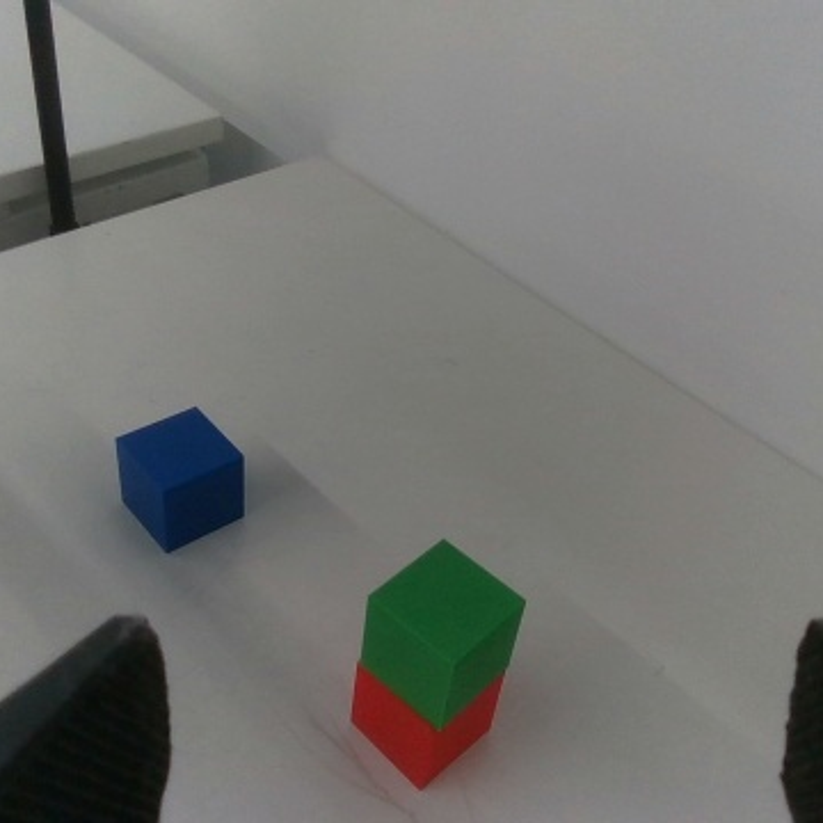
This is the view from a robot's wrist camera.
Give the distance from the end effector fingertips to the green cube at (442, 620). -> 330 mm.
